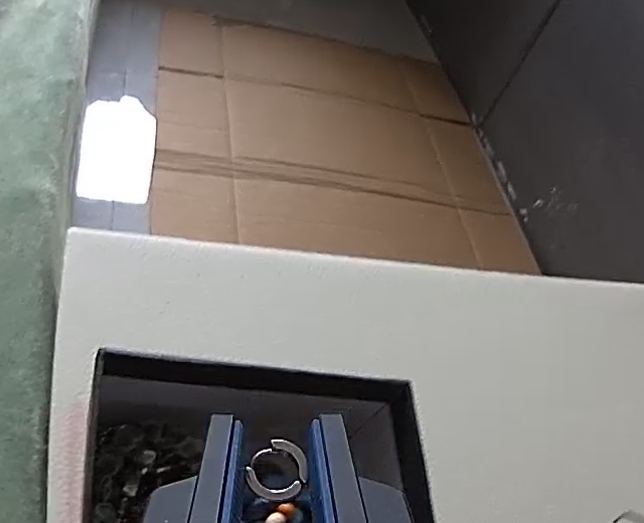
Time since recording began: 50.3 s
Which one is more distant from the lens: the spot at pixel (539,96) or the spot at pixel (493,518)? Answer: spot at pixel (539,96)
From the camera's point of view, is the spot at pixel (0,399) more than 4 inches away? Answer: yes
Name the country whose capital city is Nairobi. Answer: Kenya
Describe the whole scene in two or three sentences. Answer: A gripper with two blue-lined jaws reaches down through a square opening in a pale surface, near a broken-looking silver ring and some small round orange and pinkish items. Behind the pale surface is a dark-walled space with a flattened piece of brown cardboard at the bottom. A strip of green surface runs along the left side.
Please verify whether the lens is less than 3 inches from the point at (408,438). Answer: no
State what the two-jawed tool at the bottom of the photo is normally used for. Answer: Gripping and picking up objects
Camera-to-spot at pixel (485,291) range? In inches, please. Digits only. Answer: 13.2
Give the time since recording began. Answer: 50.3 s
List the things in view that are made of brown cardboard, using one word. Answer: Sheet
